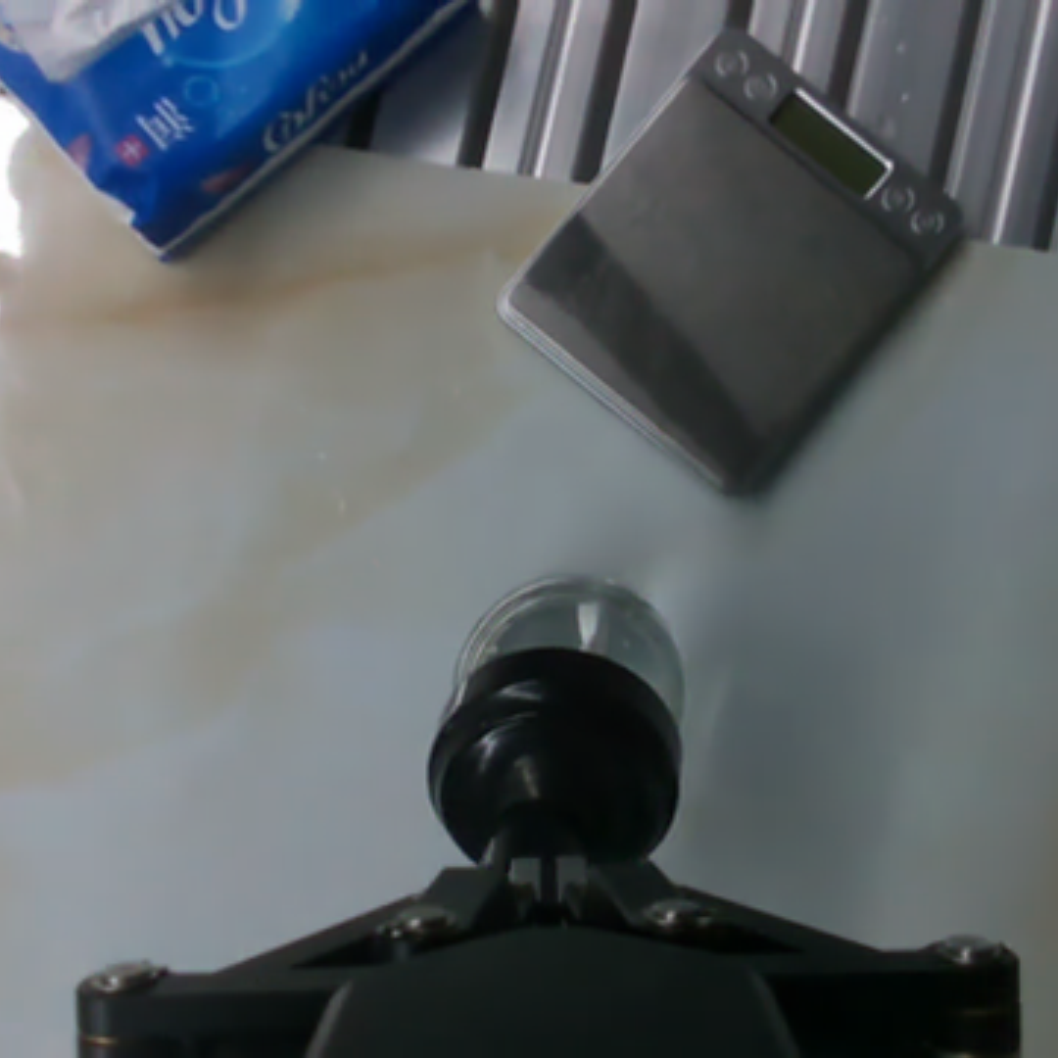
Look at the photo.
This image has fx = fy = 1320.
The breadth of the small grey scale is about 10.4 cm.
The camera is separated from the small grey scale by 43.9 cm.
